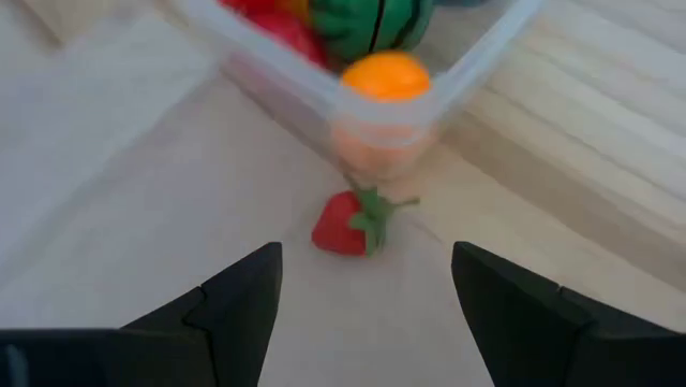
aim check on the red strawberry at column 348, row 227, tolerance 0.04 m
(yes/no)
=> Yes.
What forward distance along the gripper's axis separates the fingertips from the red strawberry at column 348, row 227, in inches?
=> The red strawberry at column 348, row 227: 2.2 in.
